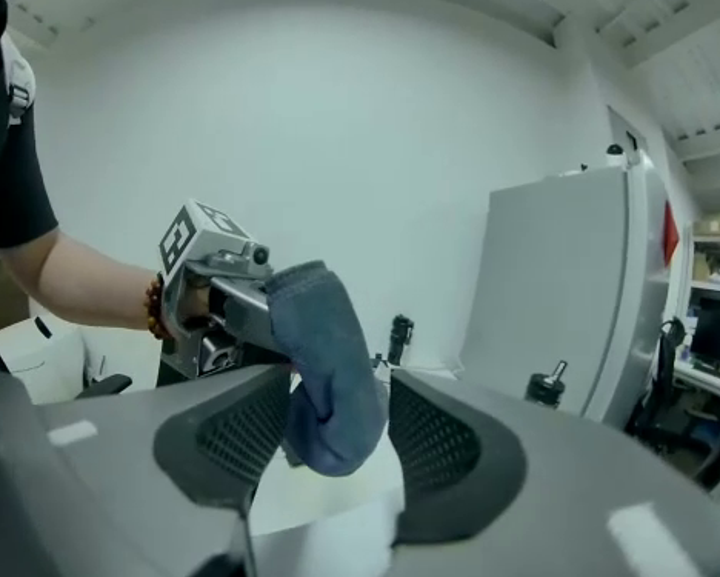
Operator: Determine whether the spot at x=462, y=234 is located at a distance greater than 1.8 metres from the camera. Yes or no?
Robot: no
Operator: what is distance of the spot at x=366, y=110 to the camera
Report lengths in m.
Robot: about 0.799 metres
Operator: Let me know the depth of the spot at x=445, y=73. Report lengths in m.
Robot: about 0.781 metres
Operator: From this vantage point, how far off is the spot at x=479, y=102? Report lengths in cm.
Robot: about 81.6 centimetres
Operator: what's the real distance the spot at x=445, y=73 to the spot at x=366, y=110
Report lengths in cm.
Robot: about 45.7 centimetres
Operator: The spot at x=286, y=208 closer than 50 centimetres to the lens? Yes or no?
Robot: no
